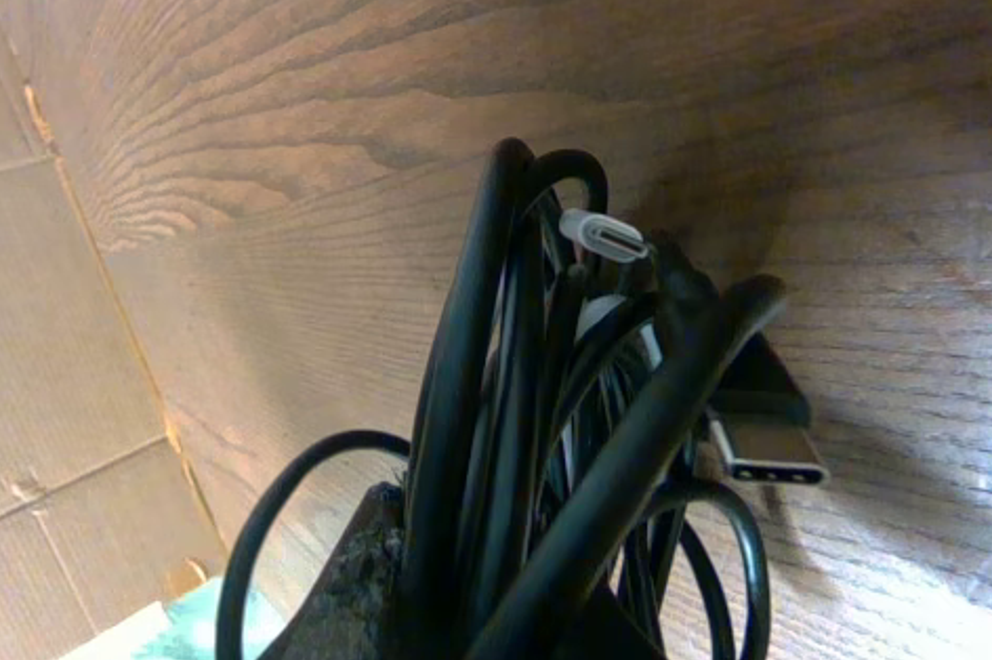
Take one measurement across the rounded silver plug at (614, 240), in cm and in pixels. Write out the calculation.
True span: about 1.6 cm
Edge pixels: (561, 216), (649, 256)
Span in the image = sqrt((649 - 561)^2 + (256 - 216)^2) = 97 px
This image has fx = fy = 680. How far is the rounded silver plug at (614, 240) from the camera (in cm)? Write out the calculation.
Distance = focal length * true span / span in the image = 680 * 1.6 / 97 = 11.2 cm
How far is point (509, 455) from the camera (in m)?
0.09
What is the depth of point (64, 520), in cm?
82.6
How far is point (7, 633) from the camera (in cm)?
80.3
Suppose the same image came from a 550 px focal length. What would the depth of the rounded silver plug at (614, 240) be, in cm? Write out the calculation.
Distance = focal length * true span / span in the image = 550 * 1.6 / 97 = 9.1 cm
